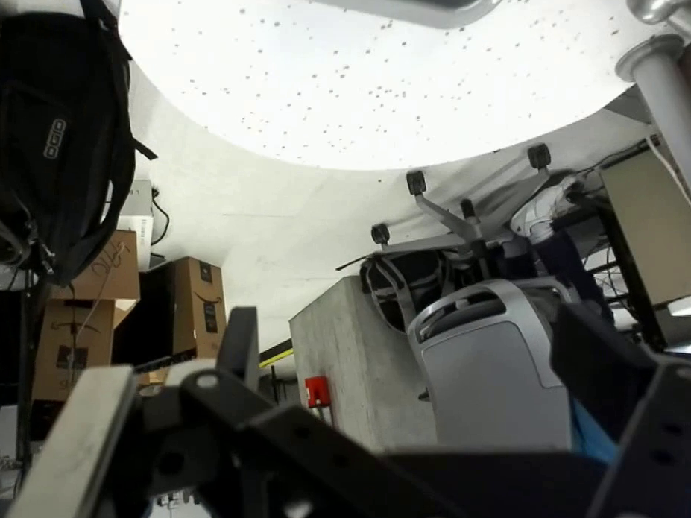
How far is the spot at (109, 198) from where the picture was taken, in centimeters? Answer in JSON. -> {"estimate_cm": 102.5}
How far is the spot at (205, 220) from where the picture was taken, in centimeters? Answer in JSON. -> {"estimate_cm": 181.4}
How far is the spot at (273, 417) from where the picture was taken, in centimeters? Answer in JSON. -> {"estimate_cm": 9.3}
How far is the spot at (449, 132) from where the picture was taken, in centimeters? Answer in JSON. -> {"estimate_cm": 45.9}
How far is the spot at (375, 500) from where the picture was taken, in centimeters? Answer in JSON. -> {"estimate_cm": 7.5}
